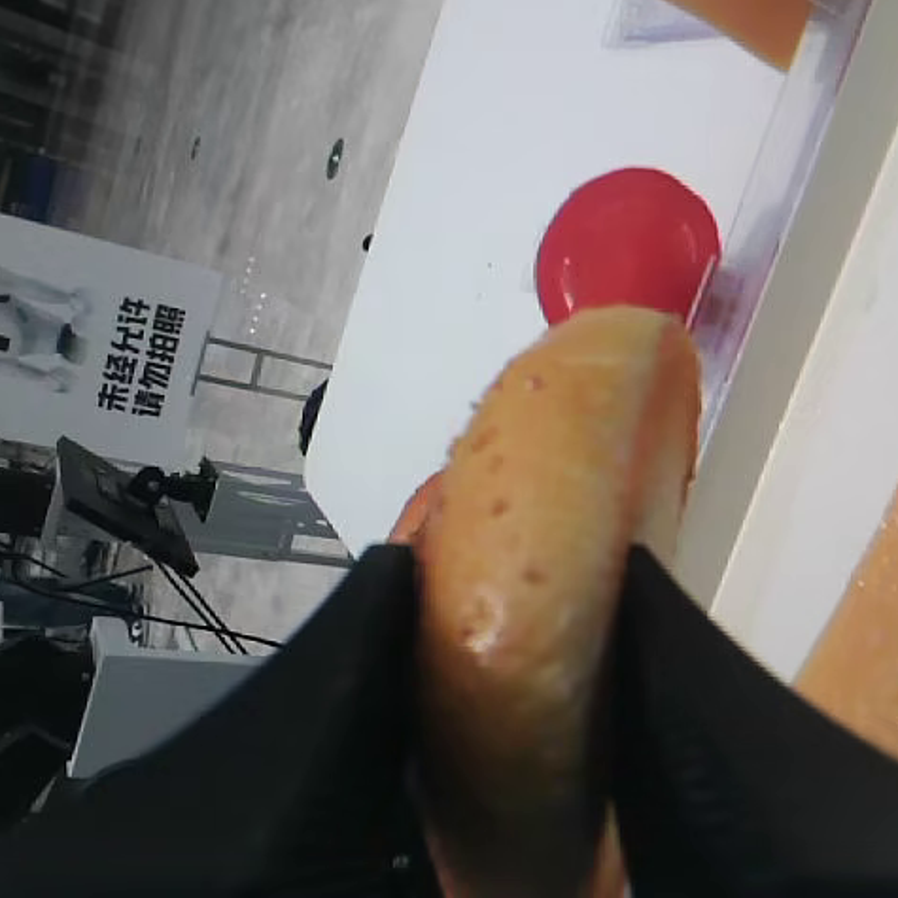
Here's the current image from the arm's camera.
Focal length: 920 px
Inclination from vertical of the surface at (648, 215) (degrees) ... 7
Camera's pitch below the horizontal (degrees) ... 28
